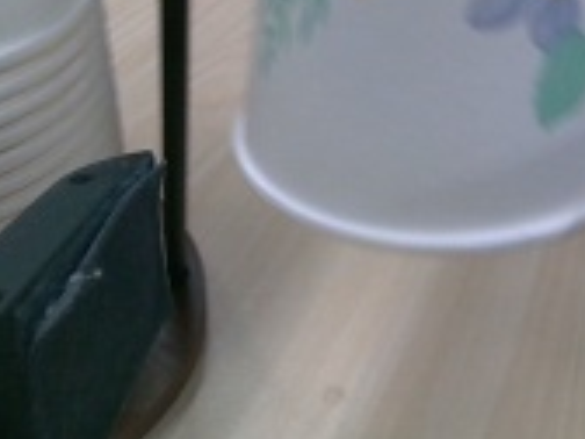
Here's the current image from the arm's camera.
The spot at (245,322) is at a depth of 23.2 cm.
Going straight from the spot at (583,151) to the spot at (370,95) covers 3.3 cm.
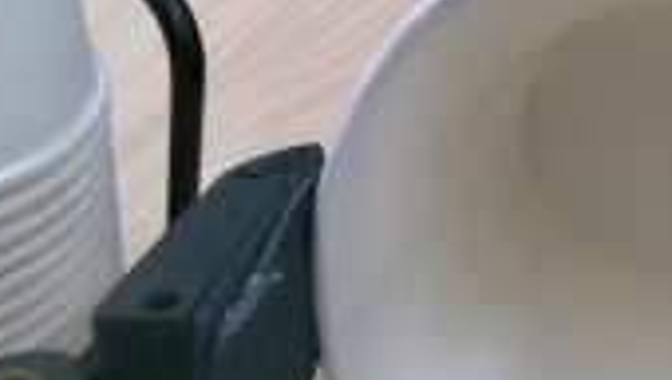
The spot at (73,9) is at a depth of 15.7 cm.
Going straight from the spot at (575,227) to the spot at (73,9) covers 9.3 cm.
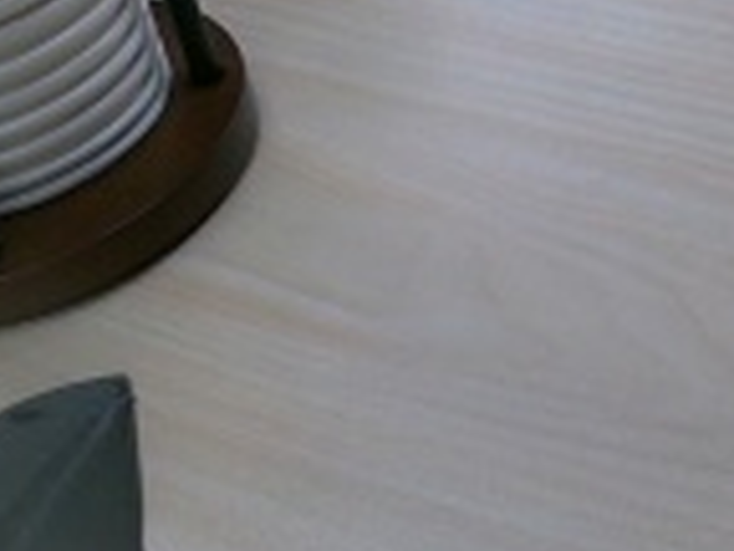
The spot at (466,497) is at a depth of 16.9 cm.
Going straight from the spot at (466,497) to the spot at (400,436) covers 1.7 cm.
